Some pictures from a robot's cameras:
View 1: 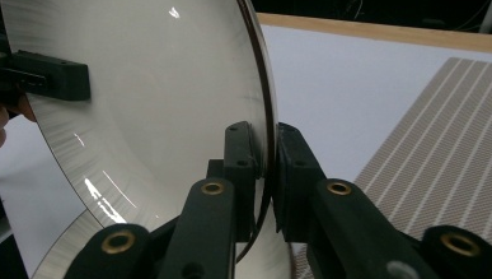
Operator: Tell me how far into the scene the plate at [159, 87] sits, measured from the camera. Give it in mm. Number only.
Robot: 154
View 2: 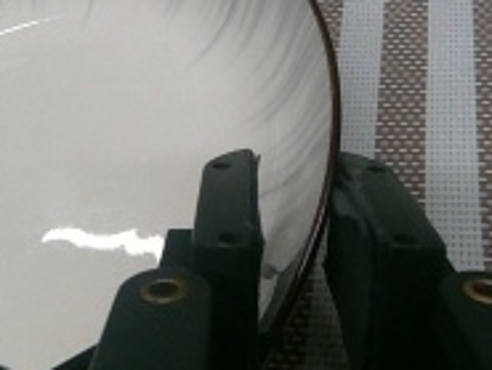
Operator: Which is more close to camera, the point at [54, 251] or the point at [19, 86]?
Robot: point at [54, 251]
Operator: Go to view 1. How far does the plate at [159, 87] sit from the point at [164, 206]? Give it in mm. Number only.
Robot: 73
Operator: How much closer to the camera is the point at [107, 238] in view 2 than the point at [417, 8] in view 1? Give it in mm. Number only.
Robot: 1304
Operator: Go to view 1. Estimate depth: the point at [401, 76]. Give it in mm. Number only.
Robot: 336
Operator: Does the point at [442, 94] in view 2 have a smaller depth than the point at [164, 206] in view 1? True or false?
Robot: True.
